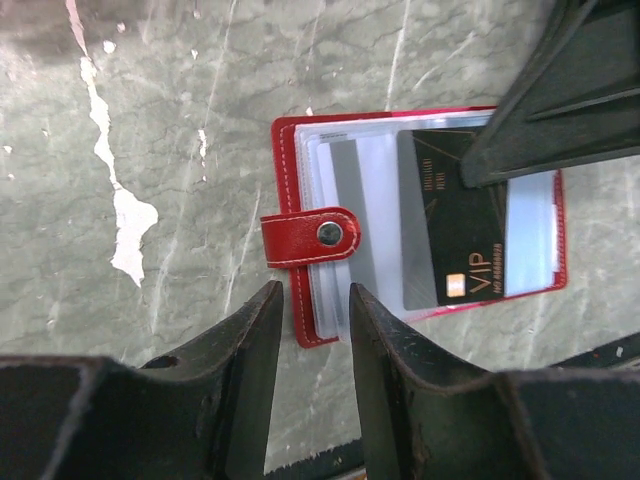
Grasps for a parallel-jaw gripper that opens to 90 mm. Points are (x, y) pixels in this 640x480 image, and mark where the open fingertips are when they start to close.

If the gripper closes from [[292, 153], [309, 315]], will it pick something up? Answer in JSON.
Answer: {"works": false, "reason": "slips"}

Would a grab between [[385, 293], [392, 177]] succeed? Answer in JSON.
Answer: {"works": false, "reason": "misses"}

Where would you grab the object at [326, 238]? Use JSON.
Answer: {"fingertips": [[323, 152], [335, 310]]}

